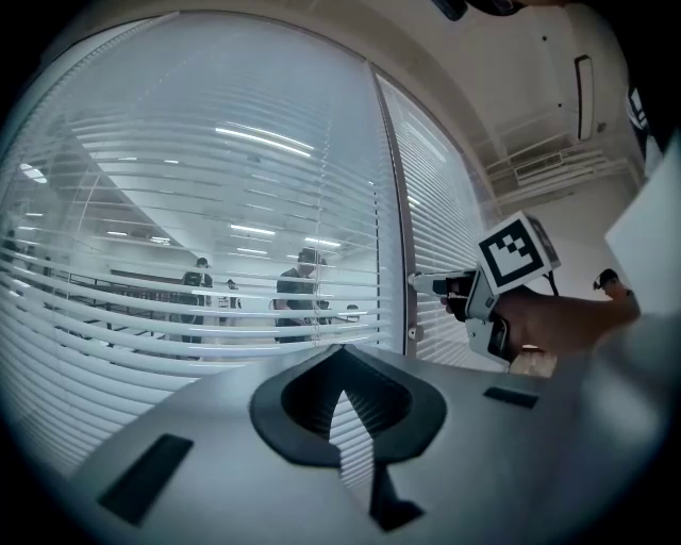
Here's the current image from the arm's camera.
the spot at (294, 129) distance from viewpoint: 0.224 metres
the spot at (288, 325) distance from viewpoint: 0.192 metres
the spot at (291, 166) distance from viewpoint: 0.215 metres
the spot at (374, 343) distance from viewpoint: 0.246 metres
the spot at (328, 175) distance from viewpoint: 0.248 metres
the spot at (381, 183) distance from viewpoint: 0.313 metres
